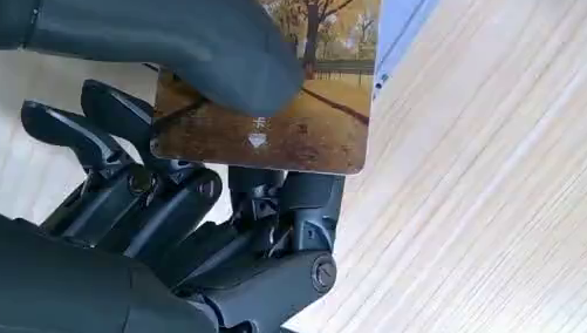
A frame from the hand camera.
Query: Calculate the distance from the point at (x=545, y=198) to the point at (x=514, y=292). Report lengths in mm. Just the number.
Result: 54
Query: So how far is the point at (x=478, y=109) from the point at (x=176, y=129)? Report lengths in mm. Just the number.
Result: 134
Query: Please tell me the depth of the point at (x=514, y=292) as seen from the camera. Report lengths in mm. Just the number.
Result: 256
